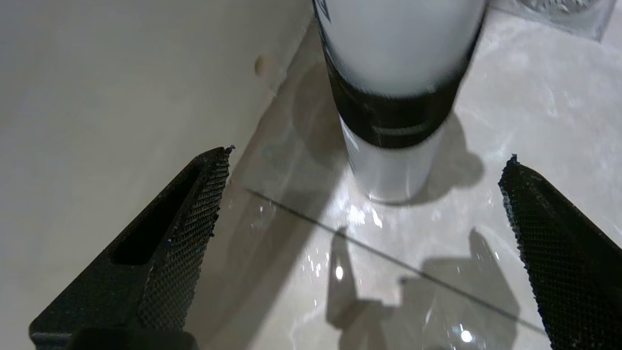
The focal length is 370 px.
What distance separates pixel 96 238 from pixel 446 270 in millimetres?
247

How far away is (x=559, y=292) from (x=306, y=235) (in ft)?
0.768

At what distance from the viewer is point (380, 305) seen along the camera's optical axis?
28.2 cm

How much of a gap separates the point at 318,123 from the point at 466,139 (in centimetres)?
12.8

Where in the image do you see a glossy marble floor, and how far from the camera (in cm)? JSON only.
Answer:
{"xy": [522, 122], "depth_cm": 29.8}

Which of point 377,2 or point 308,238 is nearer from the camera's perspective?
point 377,2

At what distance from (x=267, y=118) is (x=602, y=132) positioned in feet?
0.924

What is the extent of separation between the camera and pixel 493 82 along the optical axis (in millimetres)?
312

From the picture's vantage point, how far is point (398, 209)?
29.9 cm

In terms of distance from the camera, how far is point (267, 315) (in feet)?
0.966

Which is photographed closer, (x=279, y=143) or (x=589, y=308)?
(x=589, y=308)

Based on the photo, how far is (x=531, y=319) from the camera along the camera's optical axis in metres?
0.261

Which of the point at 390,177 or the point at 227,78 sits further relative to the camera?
the point at 227,78

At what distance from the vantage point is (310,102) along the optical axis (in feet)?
1.113

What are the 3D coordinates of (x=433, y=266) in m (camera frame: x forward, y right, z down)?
(0.283, 0.097, 0.072)

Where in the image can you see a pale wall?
[77,93]

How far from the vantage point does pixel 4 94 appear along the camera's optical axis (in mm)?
160

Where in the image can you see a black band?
(394, 119)

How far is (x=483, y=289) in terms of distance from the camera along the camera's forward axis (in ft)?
0.891

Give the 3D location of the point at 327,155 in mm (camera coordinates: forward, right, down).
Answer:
(323, 15, -17)
